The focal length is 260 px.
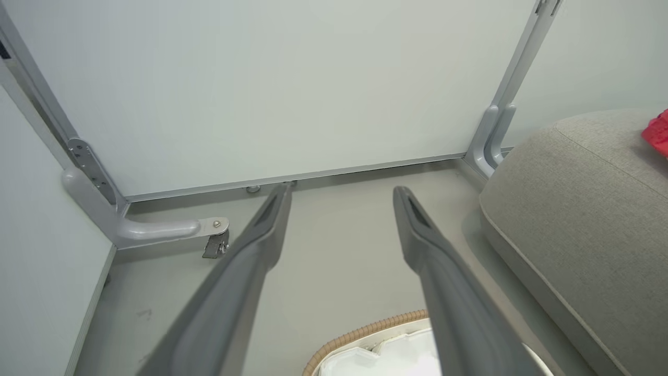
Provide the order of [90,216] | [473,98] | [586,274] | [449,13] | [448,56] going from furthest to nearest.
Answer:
[473,98] > [448,56] > [449,13] > [90,216] > [586,274]

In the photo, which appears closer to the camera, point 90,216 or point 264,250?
point 264,250

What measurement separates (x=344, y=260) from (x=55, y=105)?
0.598 m

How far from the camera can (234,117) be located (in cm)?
50.8

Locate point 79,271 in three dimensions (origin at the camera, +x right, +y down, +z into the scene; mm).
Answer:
(-387, 140, 365)

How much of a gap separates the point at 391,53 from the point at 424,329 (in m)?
0.499

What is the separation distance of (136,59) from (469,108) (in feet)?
2.405

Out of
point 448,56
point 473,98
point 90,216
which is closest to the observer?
point 90,216

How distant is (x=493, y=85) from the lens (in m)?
0.640

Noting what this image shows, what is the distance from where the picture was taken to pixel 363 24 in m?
0.463

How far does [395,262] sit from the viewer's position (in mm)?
565

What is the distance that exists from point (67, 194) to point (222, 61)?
31.7 cm

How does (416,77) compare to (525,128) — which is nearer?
(416,77)

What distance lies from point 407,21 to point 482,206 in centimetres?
41.1

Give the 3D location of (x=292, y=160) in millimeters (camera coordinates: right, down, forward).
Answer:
(-101, -46, 618)

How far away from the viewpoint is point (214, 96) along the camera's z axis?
47.1 centimetres

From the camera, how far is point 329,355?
0.307 metres

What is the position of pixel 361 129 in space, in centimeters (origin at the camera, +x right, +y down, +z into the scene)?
(6.6, -12.1, 61.5)

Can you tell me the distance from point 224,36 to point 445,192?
2.198 feet

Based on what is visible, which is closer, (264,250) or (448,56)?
(264,250)

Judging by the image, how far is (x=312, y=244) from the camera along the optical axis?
0.588 m

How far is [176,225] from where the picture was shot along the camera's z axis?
1.626 feet

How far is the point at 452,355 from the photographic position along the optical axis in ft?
0.187
